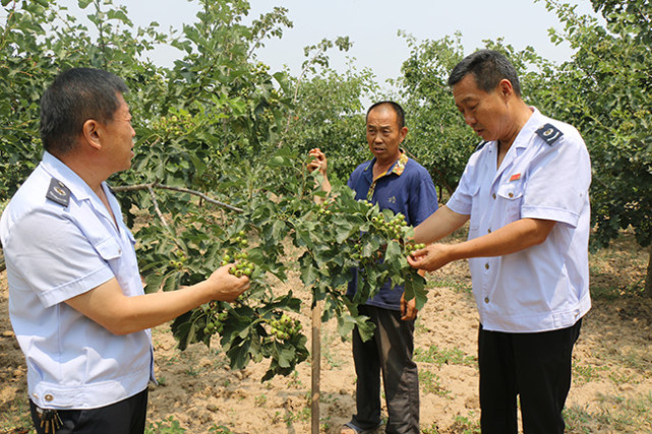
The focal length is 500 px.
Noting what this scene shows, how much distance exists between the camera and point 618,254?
26.5 feet

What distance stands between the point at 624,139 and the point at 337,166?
16.2ft

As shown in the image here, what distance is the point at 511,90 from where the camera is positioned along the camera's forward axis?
2.07 metres

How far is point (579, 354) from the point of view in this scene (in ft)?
15.6

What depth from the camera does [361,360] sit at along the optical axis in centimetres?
319

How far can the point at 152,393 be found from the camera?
3.92 meters

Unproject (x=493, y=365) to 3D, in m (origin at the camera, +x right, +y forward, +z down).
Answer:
(0.76, 2.24, 0.67)

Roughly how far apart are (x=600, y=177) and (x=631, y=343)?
1.75 m

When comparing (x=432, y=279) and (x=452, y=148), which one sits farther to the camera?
(x=452, y=148)

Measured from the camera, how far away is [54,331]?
1.41 meters

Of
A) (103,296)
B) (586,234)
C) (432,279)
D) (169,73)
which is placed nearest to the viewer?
(103,296)

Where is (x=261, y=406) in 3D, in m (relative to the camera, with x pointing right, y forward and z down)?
(-0.49, 3.75, 1.43)

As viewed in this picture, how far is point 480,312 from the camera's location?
2.22 m

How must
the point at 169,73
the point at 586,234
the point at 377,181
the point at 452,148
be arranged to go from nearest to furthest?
1. the point at 586,234
2. the point at 169,73
3. the point at 377,181
4. the point at 452,148

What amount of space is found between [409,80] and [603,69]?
521 centimetres

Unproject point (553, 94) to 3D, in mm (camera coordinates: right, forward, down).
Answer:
(2404, 5227, -1298)

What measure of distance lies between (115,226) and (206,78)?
3.64ft

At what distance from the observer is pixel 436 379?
4.14 metres

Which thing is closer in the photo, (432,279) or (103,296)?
(103,296)

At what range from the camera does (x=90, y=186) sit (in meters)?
1.58

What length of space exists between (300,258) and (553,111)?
4.72 metres

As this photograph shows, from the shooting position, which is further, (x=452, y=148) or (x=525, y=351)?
(x=452, y=148)

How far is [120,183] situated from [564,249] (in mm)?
2611
